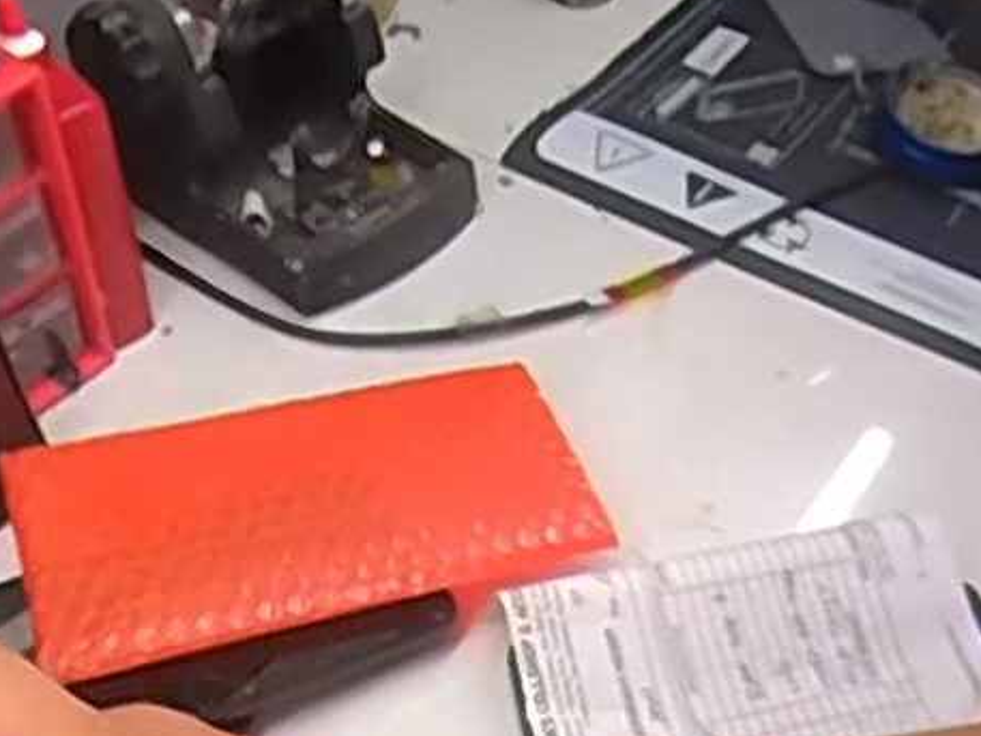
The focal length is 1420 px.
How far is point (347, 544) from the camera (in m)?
0.453
